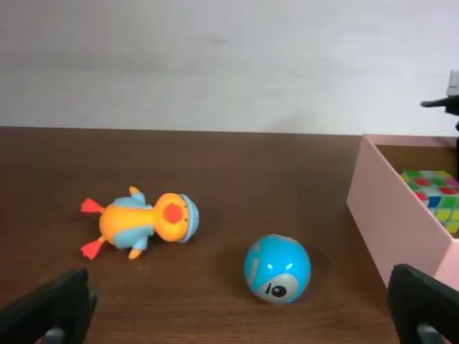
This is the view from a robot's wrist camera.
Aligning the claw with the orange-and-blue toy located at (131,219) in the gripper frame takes 4.5in to the left and 4.2in down.
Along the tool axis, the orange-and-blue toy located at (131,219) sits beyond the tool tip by 7.4in.
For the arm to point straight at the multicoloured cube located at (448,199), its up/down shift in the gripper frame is 4.1in down.
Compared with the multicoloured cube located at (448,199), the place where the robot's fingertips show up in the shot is lower.
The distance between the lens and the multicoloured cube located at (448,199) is 13.4in.
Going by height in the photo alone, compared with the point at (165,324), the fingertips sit higher.
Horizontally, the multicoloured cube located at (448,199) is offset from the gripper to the right.
